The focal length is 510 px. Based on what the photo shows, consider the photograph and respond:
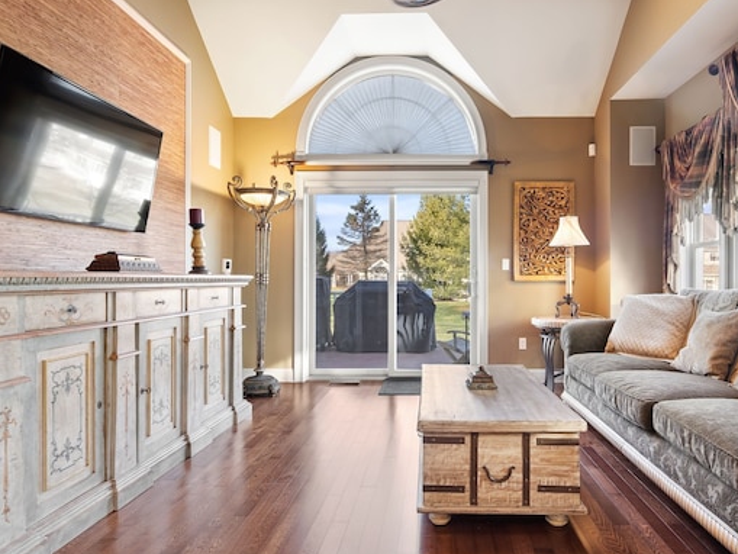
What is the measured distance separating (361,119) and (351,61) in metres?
0.55

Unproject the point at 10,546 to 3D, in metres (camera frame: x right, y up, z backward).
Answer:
(-1.19, -0.90, -1.80)

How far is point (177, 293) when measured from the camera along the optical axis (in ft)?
9.75

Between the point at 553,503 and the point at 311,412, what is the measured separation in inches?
90.2

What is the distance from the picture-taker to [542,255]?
4921 millimetres

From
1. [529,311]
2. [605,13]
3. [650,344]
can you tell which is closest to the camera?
[650,344]

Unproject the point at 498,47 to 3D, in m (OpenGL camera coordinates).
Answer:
(1.13, 2.01, -4.44)

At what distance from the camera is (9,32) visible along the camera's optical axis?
2509mm

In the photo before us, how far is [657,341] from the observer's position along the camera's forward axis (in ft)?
10.7

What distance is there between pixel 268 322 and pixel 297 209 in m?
1.16

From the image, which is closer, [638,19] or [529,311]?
[638,19]

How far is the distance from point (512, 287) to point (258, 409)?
2.61 m

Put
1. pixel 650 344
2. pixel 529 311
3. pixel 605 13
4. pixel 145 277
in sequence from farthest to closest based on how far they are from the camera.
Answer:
1. pixel 529 311
2. pixel 605 13
3. pixel 650 344
4. pixel 145 277

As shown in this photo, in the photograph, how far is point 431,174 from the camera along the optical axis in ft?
16.6

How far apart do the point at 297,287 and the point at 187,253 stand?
1246mm

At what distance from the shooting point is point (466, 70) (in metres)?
4.77

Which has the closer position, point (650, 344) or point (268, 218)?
point (650, 344)

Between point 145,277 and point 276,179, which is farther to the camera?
point 276,179

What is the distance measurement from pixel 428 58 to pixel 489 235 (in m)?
1.83

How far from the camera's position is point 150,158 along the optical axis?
3.40 metres

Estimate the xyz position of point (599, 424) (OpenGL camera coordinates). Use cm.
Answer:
(140, -89, -301)

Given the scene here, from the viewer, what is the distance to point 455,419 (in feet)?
6.72

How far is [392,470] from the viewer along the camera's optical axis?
2.72m
